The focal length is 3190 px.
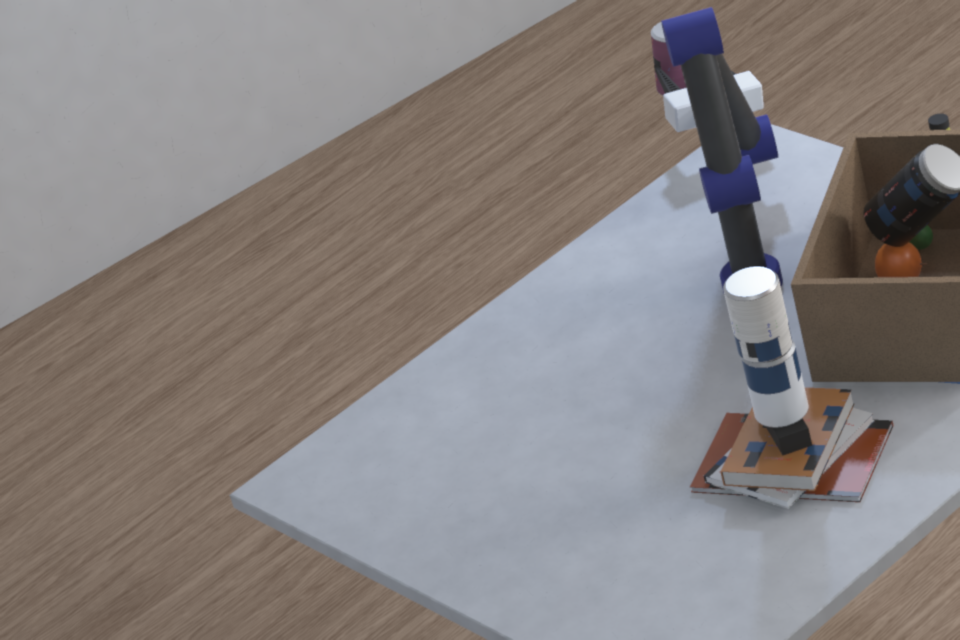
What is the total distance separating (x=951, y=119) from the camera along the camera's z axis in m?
6.618

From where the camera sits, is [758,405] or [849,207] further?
[849,207]

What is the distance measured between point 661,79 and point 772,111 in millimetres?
1813

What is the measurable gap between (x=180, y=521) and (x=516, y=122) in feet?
4.599

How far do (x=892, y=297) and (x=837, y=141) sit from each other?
2321 mm

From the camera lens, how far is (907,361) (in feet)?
14.510

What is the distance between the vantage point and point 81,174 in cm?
680.9

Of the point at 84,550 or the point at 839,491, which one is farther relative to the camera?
the point at 84,550

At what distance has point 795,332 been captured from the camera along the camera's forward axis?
15.120ft

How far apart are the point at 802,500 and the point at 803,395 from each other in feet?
0.463

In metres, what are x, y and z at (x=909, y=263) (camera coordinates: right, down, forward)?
(0.618, -0.081, 4.583)

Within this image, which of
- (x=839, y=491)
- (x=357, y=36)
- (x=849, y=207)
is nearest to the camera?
(x=839, y=491)

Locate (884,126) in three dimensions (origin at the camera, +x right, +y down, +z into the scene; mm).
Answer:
(845, -404, 6657)

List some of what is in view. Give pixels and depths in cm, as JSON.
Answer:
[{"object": "can", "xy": [777, 390], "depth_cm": 425.7}]

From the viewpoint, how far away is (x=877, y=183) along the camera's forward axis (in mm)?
4710

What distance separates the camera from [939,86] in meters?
6.735

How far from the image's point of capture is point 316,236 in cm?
683.2

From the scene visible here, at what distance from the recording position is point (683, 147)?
677.6 cm
